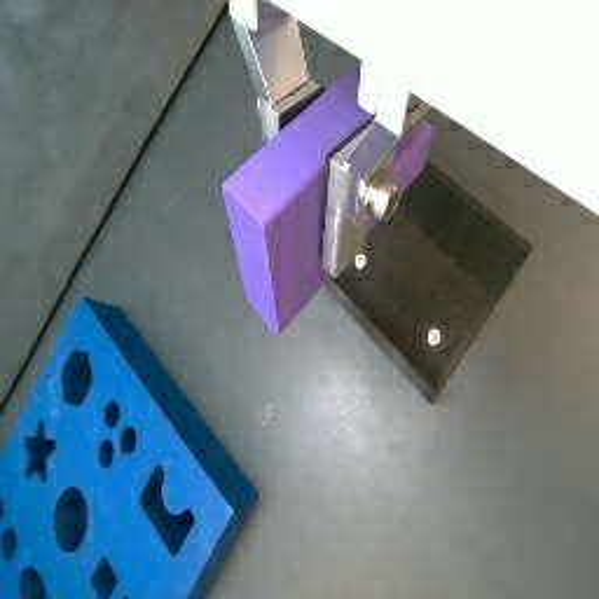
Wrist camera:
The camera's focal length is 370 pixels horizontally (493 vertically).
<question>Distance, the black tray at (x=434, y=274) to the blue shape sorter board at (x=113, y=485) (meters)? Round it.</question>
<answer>0.31</answer>
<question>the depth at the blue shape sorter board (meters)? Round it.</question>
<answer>0.32</answer>
